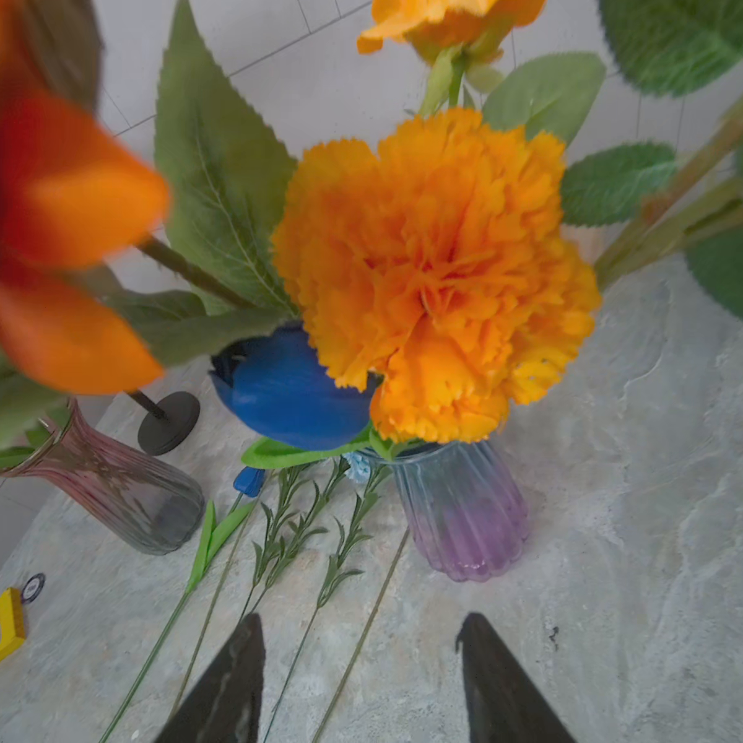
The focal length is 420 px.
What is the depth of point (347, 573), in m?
0.427
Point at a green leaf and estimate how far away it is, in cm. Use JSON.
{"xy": [633, 181], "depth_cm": 9.1}
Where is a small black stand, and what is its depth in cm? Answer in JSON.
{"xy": [171, 419], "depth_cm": 69.6}
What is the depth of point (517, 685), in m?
0.072
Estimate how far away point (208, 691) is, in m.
0.075
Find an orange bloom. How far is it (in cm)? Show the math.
Position in the image: (443, 290)
Edge pixels: (303, 316), (574, 246)
Apparent span = sqrt((574 - 303)**2 + (316 - 246)**2) = 280 px
Real span ~ 6.1 cm
Distance from the camera = focal length * real span / apparent span = 420 * 6.1 / 280 = 9.2 cm
